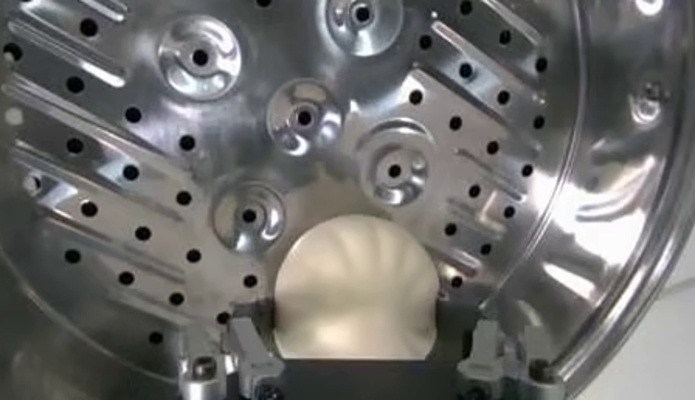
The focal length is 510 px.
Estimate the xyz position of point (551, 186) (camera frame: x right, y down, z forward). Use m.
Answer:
(0.104, -0.007, 0.261)

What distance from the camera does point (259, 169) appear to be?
229mm

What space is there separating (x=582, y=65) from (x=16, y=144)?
0.26m

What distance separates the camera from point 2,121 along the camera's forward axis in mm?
197

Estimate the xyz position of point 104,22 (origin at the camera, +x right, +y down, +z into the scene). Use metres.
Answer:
(-0.096, -0.070, 0.195)

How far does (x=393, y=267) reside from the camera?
22.6 centimetres

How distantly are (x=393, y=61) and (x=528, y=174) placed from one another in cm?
9.3

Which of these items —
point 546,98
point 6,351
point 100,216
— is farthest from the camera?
point 546,98

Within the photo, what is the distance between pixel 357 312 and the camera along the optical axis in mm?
219

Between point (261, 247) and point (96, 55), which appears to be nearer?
point (96, 55)

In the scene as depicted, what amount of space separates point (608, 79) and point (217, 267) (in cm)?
20.2

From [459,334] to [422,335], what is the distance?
21 millimetres

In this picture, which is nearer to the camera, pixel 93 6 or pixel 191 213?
pixel 93 6

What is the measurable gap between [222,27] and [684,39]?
0.18 meters

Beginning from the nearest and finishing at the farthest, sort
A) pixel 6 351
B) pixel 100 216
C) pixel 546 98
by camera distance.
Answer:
pixel 6 351, pixel 100 216, pixel 546 98

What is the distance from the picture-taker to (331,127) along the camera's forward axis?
0.23 metres

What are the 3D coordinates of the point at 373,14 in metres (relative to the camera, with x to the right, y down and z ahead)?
(0.011, -0.080, 0.218)

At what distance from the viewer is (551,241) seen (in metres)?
0.25

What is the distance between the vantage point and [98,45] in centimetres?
19.7

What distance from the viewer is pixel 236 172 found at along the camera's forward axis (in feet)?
0.74

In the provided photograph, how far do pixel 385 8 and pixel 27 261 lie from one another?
19.0cm

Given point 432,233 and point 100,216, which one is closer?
point 100,216

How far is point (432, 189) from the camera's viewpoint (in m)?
0.25
